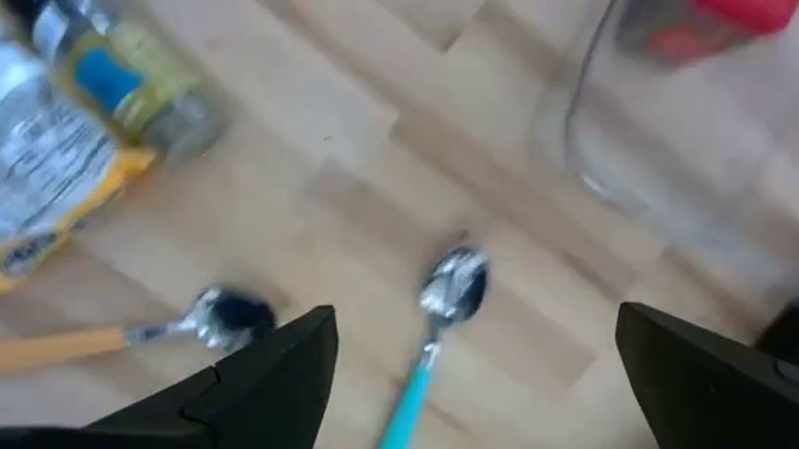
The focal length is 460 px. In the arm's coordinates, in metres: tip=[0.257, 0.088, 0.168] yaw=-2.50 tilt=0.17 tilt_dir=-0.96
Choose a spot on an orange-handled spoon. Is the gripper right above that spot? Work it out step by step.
Orange-handled spoon: at (130, 336)
Spot straight below the gripper: (461, 228)
Offset right in the picture: about -0.204 m
Offset up in the picture: about -0.065 m
Picture right, in the arm's axes = (cos(yaw), sin(yaw)) = (cos(-2.50), sin(-2.50)) = (-0.801, -0.598)
Picture up, in the arm's axes = (-sin(yaw), cos(yaw)) = (0.598, -0.801)
Move = offset right * picture right + offset up * picture up = -0.204 * (-0.801, -0.598) + (-0.065) * (0.598, -0.801) = (0.125, 0.174) m
Target = tip + move = (0.257, 0.088) + (0.125, 0.174) = (0.382, 0.262) m
Length of the move = sqrt(0.125^2 + 0.174^2) = 0.214 m
Lined up (within 0.02 m)? 0.214 >= 0.02, so no
